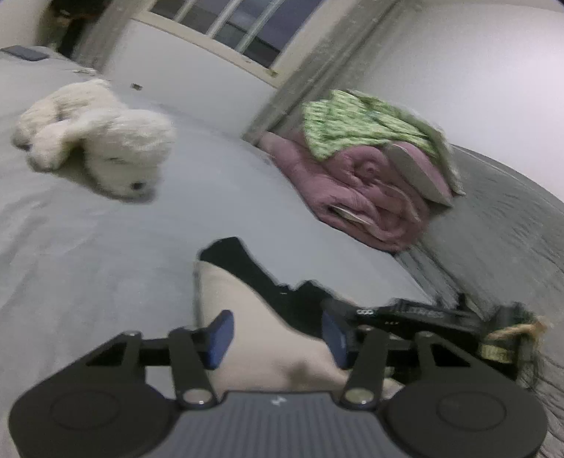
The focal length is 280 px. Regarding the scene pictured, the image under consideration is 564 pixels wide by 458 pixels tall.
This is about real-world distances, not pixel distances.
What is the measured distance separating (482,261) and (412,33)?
92.30 inches

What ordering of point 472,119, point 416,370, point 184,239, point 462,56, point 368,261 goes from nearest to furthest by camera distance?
point 416,370, point 184,239, point 368,261, point 472,119, point 462,56

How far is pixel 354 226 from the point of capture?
0.926 m

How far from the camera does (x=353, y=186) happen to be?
89.9 cm

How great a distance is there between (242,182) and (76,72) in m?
0.924

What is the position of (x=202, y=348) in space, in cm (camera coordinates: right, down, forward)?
(-2.8, 4.2, 8.8)

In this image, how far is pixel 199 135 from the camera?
907 millimetres

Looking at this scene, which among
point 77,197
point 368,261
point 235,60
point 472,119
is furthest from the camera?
point 235,60

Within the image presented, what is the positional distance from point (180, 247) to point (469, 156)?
1.313 meters

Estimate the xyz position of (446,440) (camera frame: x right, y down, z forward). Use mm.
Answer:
(35, 43, 37)

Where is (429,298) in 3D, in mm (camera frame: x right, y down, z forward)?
(514, 231, 837)

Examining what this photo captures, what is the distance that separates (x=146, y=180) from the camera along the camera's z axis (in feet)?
1.162

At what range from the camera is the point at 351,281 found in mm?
575

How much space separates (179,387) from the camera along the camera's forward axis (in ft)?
0.196

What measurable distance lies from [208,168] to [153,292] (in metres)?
0.470

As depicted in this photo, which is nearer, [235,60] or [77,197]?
[77,197]

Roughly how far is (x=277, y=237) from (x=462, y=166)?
1.062 metres

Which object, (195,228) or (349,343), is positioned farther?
(195,228)

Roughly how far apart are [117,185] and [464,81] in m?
1.940

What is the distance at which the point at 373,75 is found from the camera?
2.132 m

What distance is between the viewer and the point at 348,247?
0.792 metres

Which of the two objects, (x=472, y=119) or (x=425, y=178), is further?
(x=472, y=119)

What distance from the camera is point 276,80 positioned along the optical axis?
7.133 feet
